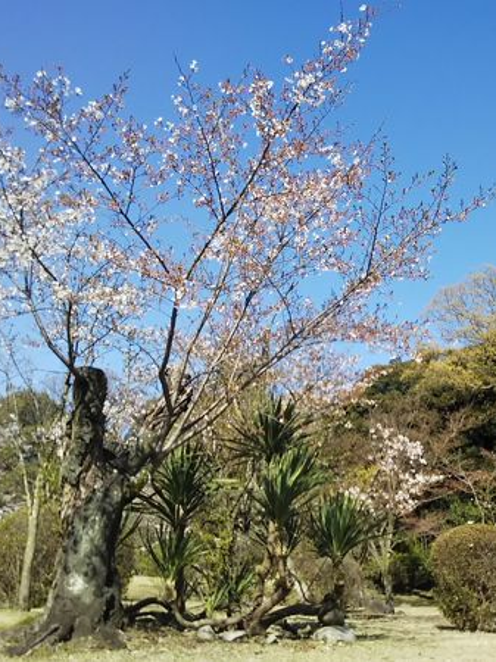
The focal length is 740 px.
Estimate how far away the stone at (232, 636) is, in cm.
799.8
